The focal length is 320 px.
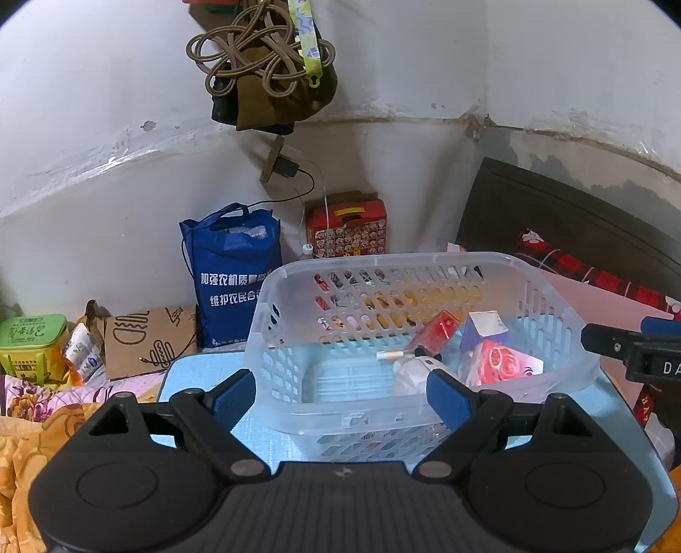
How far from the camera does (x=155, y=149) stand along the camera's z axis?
62.6 centimetres

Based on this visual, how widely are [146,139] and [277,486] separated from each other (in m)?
0.845

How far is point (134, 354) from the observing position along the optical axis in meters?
0.740

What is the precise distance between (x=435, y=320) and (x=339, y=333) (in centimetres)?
10.9

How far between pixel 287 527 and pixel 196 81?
0.865 metres

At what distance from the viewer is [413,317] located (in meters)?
0.347

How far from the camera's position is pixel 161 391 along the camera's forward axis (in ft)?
1.096

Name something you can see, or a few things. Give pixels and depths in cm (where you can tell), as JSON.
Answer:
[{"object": "red packet", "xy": [438, 334], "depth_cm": 29.4}, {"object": "green tin", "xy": [31, 342]}, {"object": "light blue mat", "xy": [187, 369], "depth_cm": 36.5}, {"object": "blue shopping bag", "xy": [234, 277], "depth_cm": 75.1}, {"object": "thin tube", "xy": [390, 354]}, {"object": "red gift box", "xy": [347, 232], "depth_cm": 95.4}]

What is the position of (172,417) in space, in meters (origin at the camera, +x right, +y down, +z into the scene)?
(-0.052, 0.036, 0.083)

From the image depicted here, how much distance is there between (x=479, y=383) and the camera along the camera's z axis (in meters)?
0.243

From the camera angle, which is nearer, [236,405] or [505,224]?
[236,405]

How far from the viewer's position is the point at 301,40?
1.418 ft

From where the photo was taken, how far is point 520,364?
0.247m

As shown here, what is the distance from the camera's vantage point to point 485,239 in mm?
1079

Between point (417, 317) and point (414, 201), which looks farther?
point (414, 201)

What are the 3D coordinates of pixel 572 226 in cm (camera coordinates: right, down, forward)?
(72.5, -23.7, 76.9)

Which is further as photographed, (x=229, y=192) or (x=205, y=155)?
(x=229, y=192)

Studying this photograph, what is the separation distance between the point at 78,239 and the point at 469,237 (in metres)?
1.323
